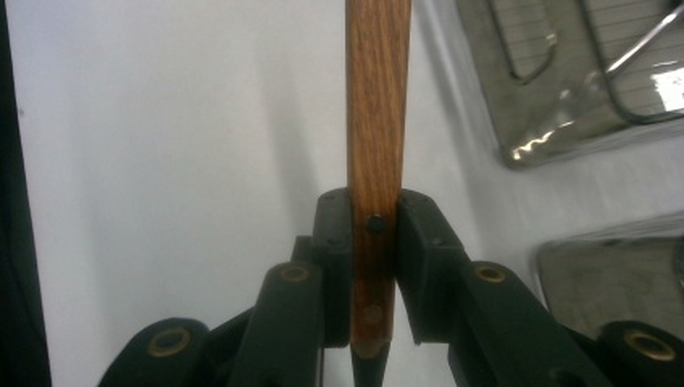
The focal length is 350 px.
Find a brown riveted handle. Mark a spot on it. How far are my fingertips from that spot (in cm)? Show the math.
Where the fingertips would meet: at (369, 214), depth ≈ 11.2 cm
Brown riveted handle: at (375, 162), depth ≈ 8.1 cm
Forward = object depth - fingertip depth = 8.1 - 11.2 = -3.1 cm
Right of the fingertips ≈ -0.1 cm
Down from the fingertips ≈ -1.4 cm
Distance = √(forward² + right² + down²) = √((-3.1)² + (-0.1)² + (-1.4)²) = 3.4 cm
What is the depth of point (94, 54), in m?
0.18
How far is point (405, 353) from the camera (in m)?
0.17
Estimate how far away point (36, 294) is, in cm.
16.5
